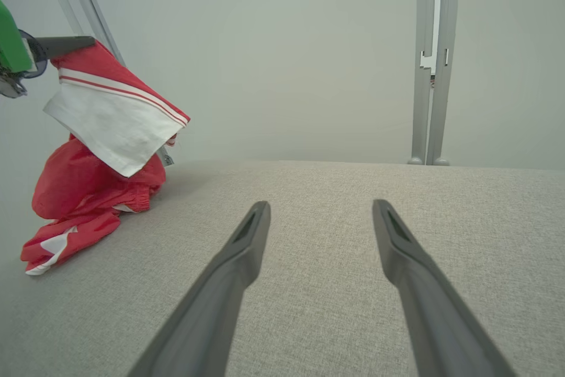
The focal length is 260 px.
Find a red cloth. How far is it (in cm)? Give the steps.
Pixel: (80, 187)
Edge pixels: (53, 153), (105, 235)
Size in the image = √((105 − 53)² + (235 − 153)²) = 97 px
True size ≈ 14.7 cm
Distance = focal length × true size / size in the image = 260 × 14.7 / 97 = 39.4 cm
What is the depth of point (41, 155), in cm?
65.6
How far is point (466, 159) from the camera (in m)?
0.663
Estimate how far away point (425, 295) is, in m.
0.068
